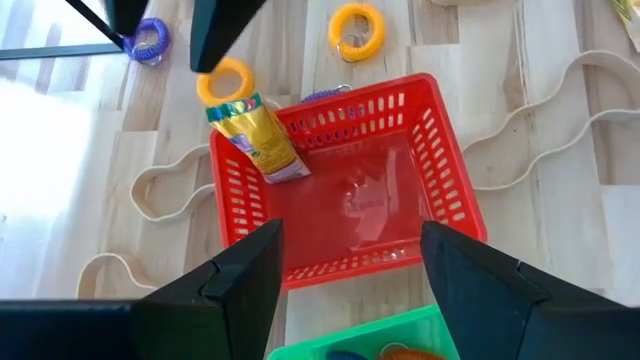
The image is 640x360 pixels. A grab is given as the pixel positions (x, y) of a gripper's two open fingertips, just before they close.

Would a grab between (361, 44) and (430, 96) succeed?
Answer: No

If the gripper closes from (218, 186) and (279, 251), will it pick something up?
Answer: No

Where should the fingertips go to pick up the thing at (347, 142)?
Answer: [[323, 91], [328, 155]]

